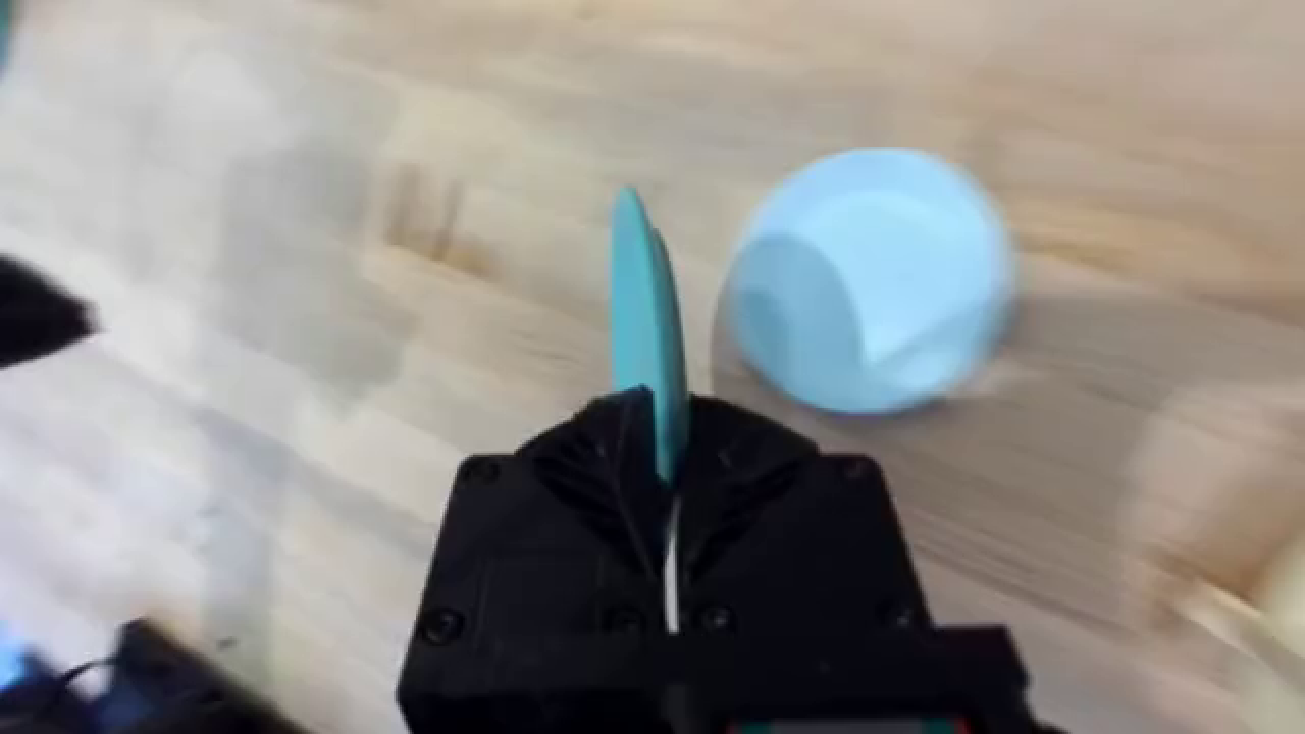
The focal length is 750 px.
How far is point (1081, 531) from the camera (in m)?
0.301
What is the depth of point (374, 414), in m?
0.429
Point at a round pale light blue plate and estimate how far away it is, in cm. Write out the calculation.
Position in the image: (873, 284)
Edge pixels: (745, 229), (999, 334)
Span in pixels = √((999 - 745)² + (334 - 229)²) = 275 px
Actual span ≈ 11.8 cm
Depth = focal length × actual span / span in pixels = 750 × 11.8 / 275 = 32.2 cm
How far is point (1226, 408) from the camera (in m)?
0.283
